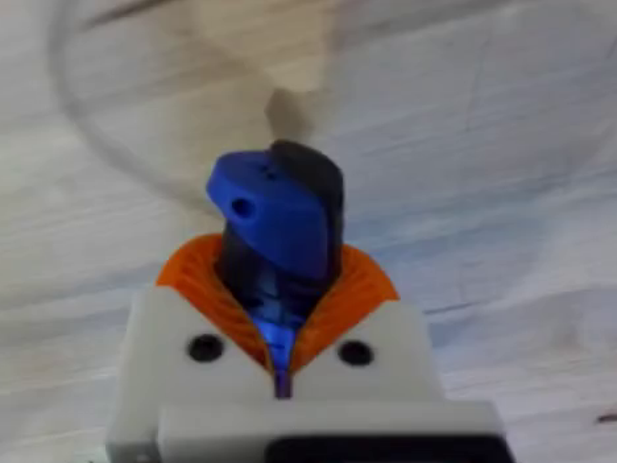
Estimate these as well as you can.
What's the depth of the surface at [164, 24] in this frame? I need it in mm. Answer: 200 mm
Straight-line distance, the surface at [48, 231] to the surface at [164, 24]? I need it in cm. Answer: 12.2 cm
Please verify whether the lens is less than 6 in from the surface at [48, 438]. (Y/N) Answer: N
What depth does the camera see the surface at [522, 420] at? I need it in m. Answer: 0.312 m
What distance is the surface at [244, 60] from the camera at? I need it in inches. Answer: 8.2 in
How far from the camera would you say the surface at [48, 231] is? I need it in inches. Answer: 9.5 in
